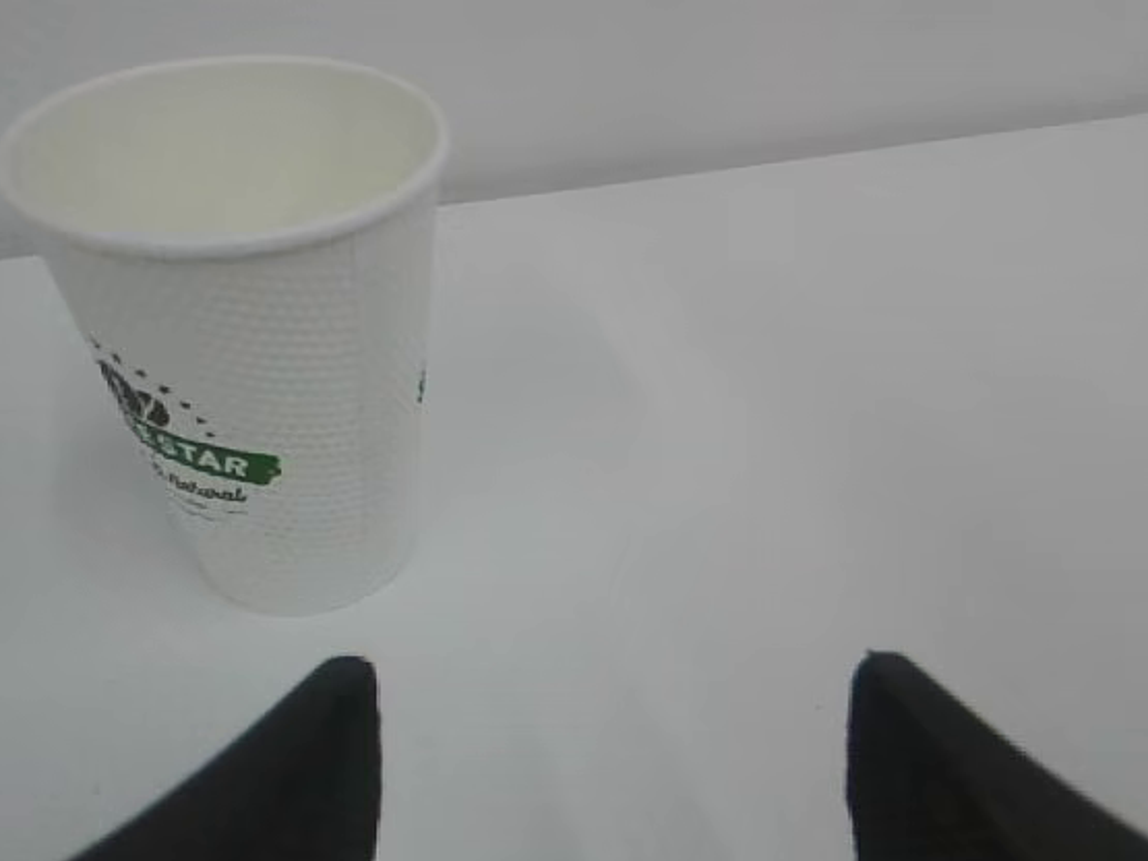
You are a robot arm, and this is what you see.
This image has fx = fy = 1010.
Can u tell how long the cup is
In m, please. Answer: 0.115 m
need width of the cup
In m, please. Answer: 0.076 m
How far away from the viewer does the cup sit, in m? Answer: 0.193 m
